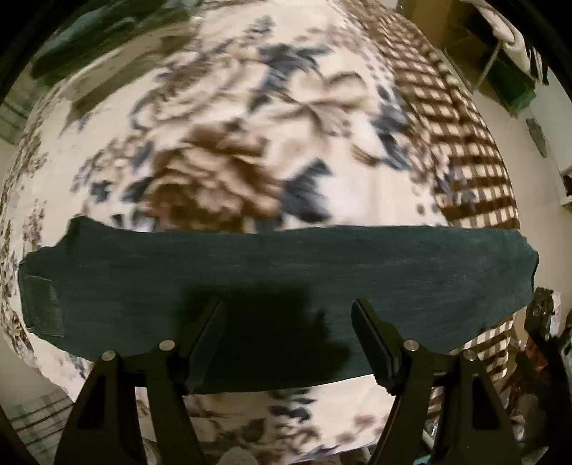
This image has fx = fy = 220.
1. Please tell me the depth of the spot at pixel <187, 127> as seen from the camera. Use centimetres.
It's 20.8 cm away.
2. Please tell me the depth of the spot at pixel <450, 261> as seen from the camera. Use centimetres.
It's 16.7 cm away.
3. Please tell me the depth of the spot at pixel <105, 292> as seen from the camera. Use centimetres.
It's 17.5 cm away.
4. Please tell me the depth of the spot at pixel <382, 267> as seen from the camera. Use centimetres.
It's 16.8 cm away.
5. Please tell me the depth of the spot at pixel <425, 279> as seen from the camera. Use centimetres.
It's 16.6 cm away.
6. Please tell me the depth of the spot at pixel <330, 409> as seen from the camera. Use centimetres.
It's 18.5 cm away.
